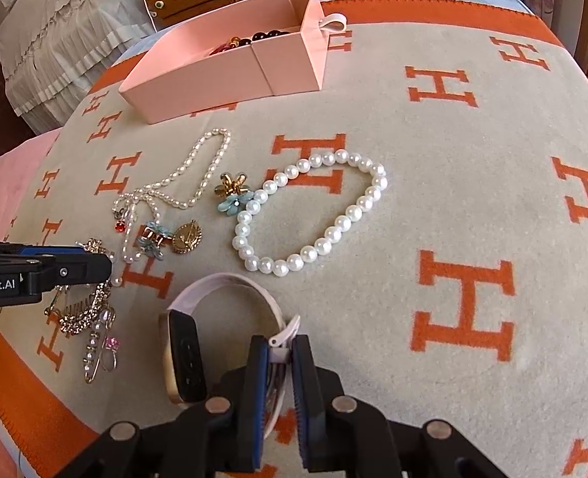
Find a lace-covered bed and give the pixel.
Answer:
(75,16)

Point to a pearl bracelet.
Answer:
(312, 213)

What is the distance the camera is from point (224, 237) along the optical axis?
0.550 feet

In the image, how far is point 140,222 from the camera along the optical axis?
0.644 ft

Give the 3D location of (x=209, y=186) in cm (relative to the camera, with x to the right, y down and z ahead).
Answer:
(-5.4, -3.4, 19.0)

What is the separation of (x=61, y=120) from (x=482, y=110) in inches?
80.90

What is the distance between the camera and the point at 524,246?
4.60 inches

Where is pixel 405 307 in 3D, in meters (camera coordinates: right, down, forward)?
(0.048, 0.028, 0.123)

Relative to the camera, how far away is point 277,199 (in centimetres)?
16.9

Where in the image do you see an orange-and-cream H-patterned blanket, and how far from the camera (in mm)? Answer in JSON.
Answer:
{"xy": [505, 219], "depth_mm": 126}

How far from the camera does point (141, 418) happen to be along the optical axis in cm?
13.1

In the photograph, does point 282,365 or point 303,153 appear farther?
point 303,153

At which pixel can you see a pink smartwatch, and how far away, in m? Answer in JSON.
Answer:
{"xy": [184, 355], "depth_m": 0.122}

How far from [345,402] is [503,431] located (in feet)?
0.26

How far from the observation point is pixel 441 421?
6.4 centimetres

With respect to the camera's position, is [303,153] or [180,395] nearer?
[180,395]

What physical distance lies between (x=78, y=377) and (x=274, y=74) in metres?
0.25

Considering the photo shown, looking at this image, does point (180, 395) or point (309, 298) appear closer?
point (180, 395)

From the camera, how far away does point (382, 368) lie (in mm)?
114

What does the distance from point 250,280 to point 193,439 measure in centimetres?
8.5

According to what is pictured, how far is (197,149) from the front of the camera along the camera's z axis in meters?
0.21
